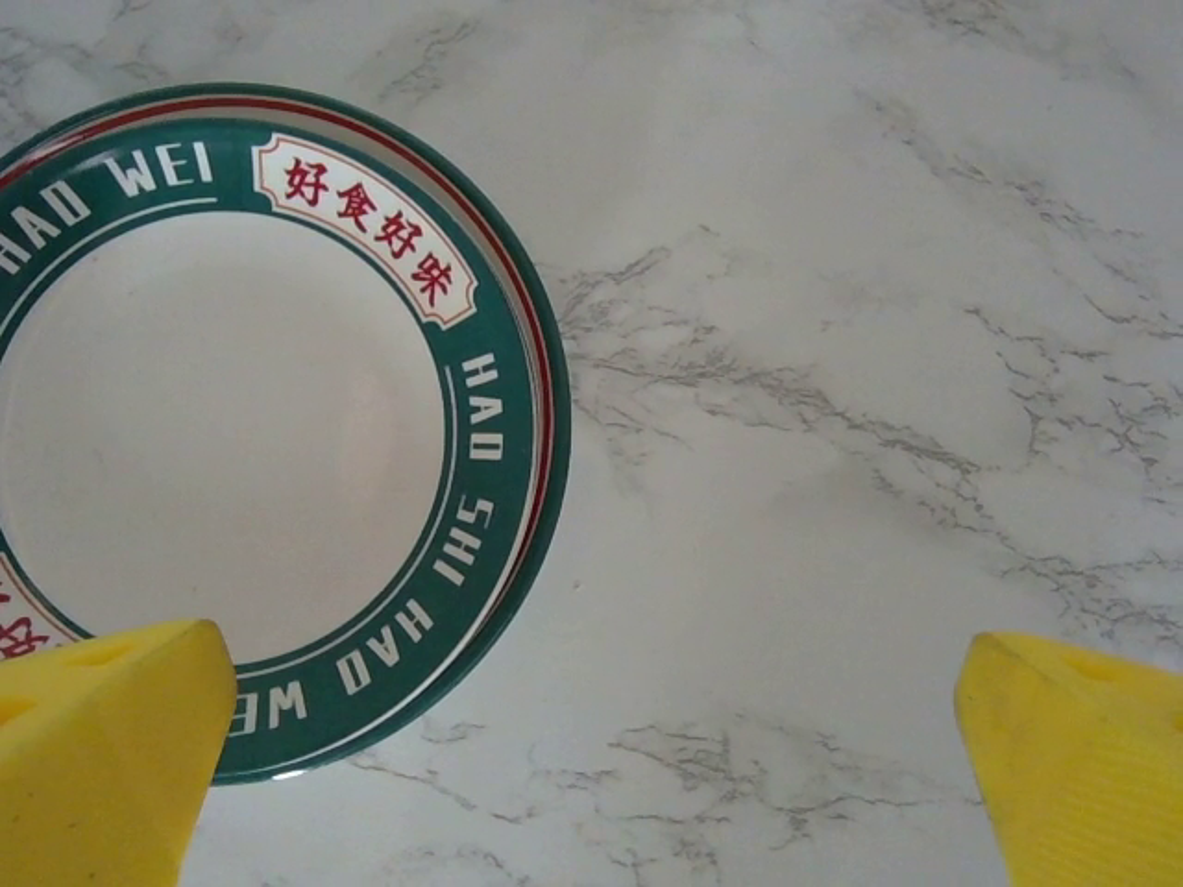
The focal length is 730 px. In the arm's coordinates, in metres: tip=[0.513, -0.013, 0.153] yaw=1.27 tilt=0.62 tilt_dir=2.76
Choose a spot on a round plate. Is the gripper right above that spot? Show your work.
Round plate: at (285, 414)
Where the gripper would land: (575, 575)
Offset right in the picture: about -0.086 m
Offset up in the picture: about 0.049 m
Picture right, in the arm's axes = (cos(yaw), sin(yaw)) = (cos(1.27), sin(1.27)) = (0.296, 0.955)
Picture up, in the arm's axes = (-sin(yaw), cos(yaw)) = (-0.955, 0.296)
Move = offset right * picture right + offset up * picture up = -0.086 * (0.296, 0.955) + 0.049 * (-0.955, 0.296) = (-0.072, -0.068) m
New position = tip + move = (0.513, -0.013) + (-0.072, -0.068) = (0.441, -0.081) m
Length of the move = sqrt((-0.072)^2 + (-0.068)^2) = 0.099 m
Lined up (within 0.02 m)? 0.099 >= 0.02, so no
